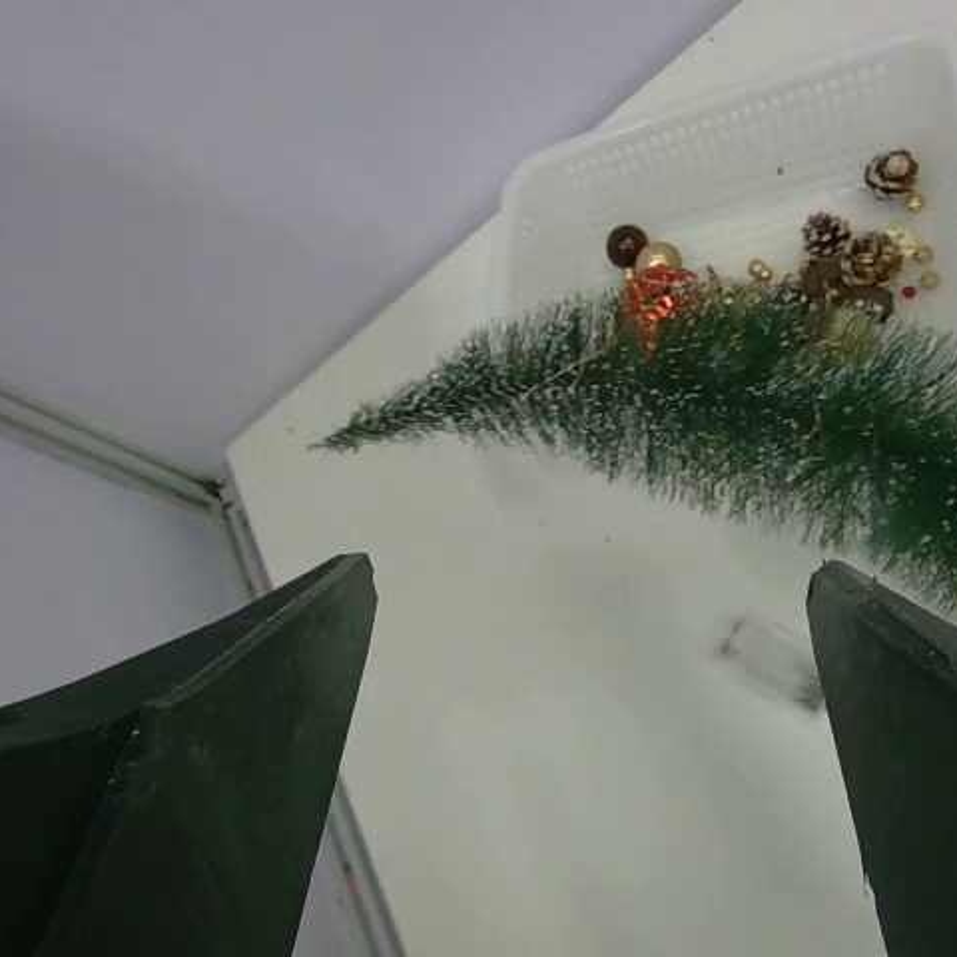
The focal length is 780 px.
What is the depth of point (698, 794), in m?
0.499
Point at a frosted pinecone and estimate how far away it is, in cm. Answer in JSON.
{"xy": [892, 174], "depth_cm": 56.4}
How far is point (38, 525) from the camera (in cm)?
63.6
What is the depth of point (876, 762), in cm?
11.2
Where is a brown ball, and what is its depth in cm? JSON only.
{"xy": [625, 240], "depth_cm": 64.8}
